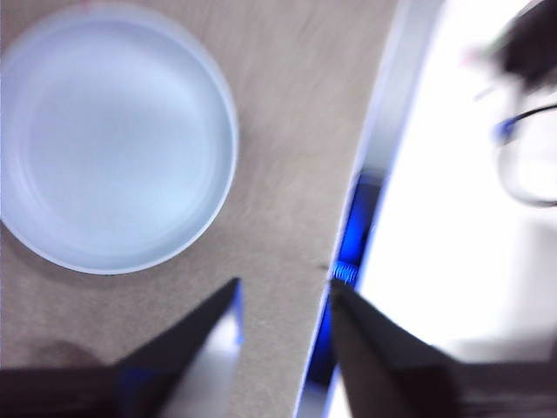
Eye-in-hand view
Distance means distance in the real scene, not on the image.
<question>Quick check: how far is pixel column 514, row 59 from pixel column 388, row 222?</question>
<answer>Around 16.1 cm</answer>
<question>how far away is pixel column 114, row 253 from pixel column 32, row 267</question>
<answer>Around 7.5 cm</answer>
<question>Which of pixel column 163, row 353 and pixel column 514, row 59 is at the front, depth-wise?</question>
<answer>Pixel column 163, row 353</answer>
<question>What's the distance to pixel column 32, row 267 from the camera position?</question>
<answer>Around 32.6 cm</answer>
<question>Based on this photo, what's the distance between pixel column 451, row 111 and pixel column 163, row 353?</question>
<answer>Around 31.1 cm</answer>
<question>How much distance separates the camera from pixel column 388, row 222?</question>
<answer>Around 33.7 cm</answer>
<question>what is distance of pixel column 114, row 253 to the camera</question>
<answer>Around 31.3 cm</answer>
<question>Depth estimate for pixel column 451, row 111, please.</question>
<answer>Around 32.5 cm</answer>
